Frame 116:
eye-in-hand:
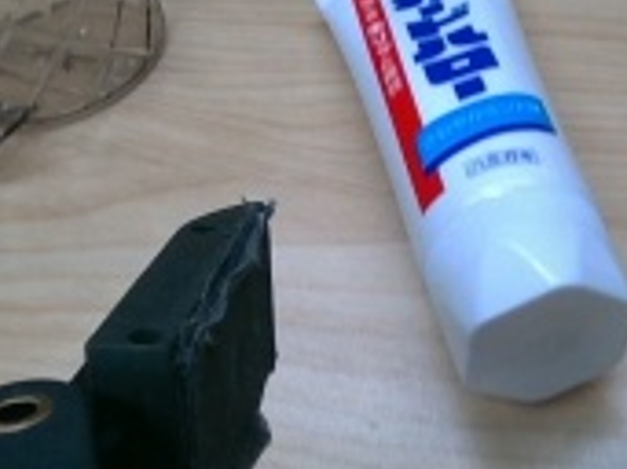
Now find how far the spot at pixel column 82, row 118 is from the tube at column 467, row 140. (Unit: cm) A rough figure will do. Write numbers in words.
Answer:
fourteen centimetres
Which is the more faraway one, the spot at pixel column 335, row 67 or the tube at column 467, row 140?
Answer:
the spot at pixel column 335, row 67
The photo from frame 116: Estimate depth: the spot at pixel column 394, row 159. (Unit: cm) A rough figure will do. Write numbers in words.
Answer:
eighteen centimetres
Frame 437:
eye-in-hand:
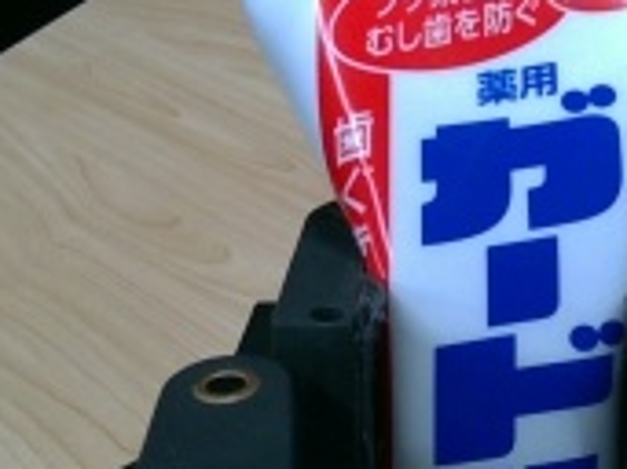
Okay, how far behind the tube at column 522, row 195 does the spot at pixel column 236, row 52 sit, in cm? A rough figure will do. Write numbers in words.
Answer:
forty-four centimetres
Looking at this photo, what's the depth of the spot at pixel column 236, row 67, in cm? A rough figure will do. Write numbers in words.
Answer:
fifty centimetres
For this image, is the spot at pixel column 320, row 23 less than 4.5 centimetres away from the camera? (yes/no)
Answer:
no
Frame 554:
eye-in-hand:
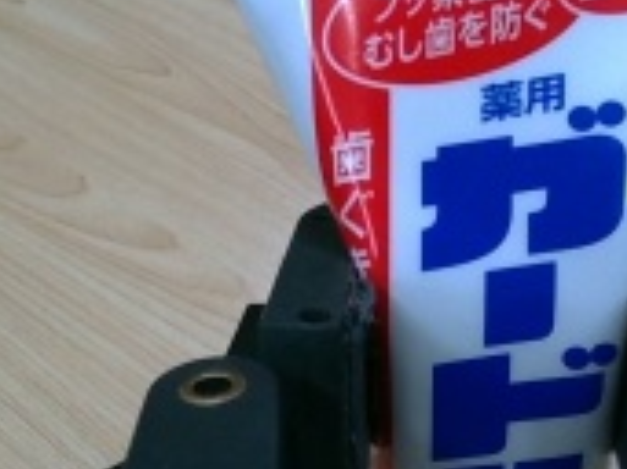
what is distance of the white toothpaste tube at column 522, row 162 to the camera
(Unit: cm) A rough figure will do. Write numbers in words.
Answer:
eight centimetres
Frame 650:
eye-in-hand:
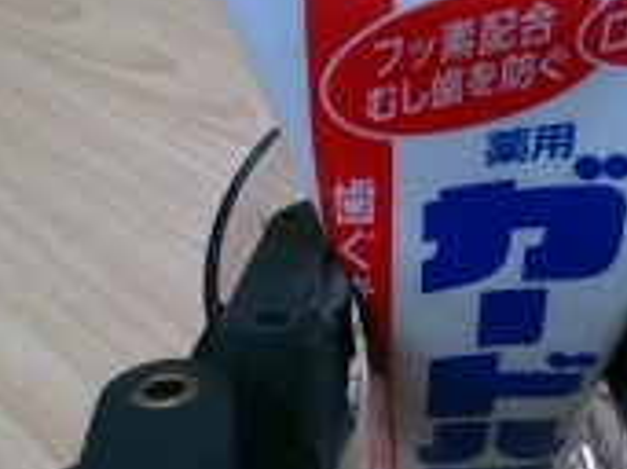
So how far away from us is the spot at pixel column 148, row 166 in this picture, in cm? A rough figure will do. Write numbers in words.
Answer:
twenty-six centimetres
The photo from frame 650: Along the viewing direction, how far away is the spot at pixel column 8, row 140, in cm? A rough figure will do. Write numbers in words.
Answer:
twenty-seven centimetres
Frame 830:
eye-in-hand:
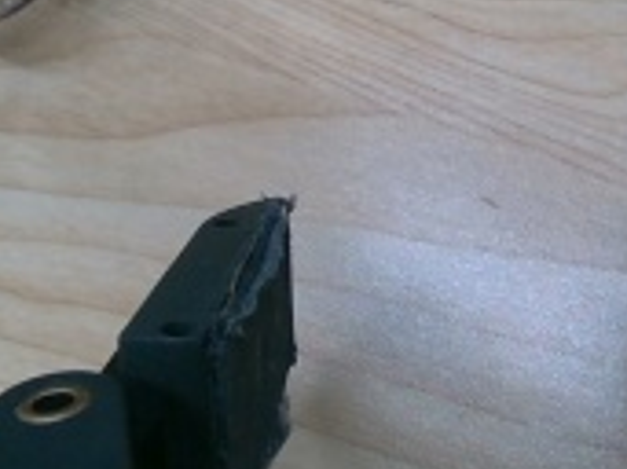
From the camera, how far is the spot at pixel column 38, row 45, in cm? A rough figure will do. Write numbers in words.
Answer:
sixteen centimetres
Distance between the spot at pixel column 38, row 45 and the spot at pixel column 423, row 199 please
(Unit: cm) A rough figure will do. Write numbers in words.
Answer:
eight centimetres
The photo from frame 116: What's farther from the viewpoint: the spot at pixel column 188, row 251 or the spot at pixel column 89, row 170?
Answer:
the spot at pixel column 89, row 170
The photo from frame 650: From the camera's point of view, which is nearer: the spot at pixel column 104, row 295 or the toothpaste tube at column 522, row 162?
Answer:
the toothpaste tube at column 522, row 162
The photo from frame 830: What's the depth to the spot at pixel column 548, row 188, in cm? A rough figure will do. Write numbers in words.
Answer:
twelve centimetres
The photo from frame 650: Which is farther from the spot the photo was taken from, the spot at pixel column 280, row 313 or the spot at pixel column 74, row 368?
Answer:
the spot at pixel column 74, row 368
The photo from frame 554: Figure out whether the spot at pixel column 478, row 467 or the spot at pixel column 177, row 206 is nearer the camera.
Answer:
the spot at pixel column 478, row 467
